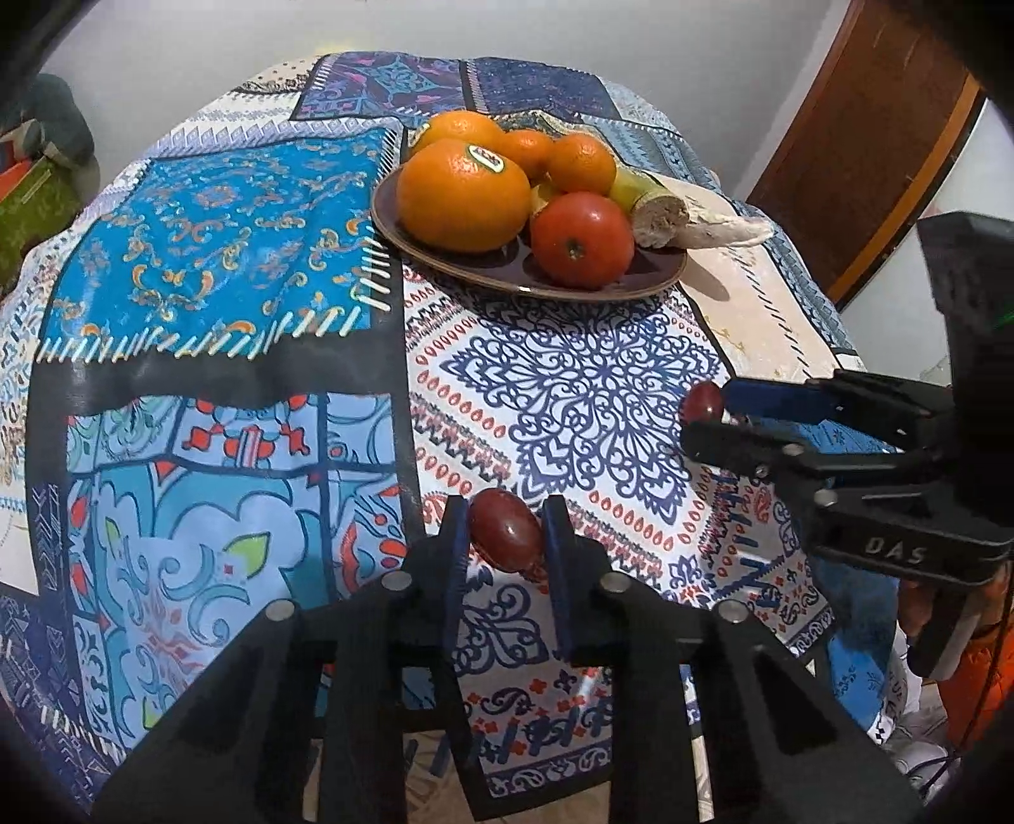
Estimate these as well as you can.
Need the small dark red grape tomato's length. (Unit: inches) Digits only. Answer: 1.1
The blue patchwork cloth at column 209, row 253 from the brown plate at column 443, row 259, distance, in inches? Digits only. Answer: 5.2
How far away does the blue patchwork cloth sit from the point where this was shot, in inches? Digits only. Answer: 5.9
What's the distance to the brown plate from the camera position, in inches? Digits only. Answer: 6.9
